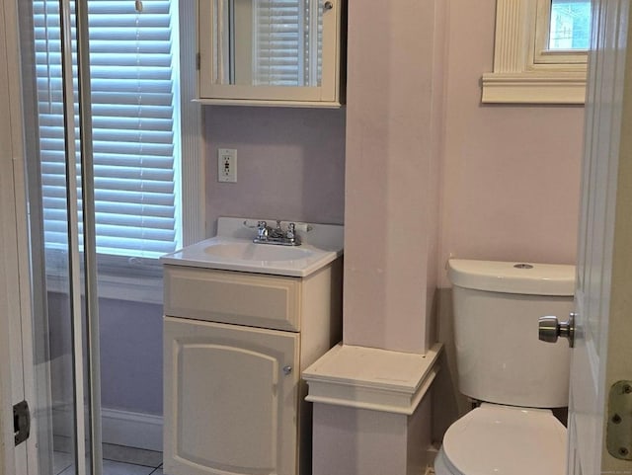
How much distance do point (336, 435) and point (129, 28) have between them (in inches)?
63.4

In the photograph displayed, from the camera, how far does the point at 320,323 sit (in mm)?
2477

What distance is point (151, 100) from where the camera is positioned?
2.90 meters

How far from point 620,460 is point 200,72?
217 centimetres

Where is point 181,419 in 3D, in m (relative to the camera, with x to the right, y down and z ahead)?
(-0.42, 0.57, 2.50)

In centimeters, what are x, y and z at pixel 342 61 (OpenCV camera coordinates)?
(8, -55, 249)

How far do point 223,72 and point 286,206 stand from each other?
1.64 feet

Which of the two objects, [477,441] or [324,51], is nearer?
[477,441]

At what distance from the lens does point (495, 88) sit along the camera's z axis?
8.09 feet

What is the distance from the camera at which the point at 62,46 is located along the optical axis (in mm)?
969

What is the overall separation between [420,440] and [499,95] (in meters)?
1.10

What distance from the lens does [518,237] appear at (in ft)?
8.27

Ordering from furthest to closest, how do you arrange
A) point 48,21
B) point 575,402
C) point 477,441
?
point 477,441, point 575,402, point 48,21

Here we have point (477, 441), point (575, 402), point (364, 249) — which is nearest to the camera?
point (575, 402)

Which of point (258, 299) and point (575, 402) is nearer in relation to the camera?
point (575, 402)

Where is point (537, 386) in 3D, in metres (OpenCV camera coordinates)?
(0.64, 0.43, 2.31)

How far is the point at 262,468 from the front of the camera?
7.90 ft

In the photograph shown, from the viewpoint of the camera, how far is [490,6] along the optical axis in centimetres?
246

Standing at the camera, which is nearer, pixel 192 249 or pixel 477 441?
pixel 477 441

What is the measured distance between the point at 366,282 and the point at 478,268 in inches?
13.3

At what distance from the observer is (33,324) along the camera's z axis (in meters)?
0.99

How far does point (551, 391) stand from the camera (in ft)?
7.55

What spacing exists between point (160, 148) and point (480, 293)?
4.27 ft
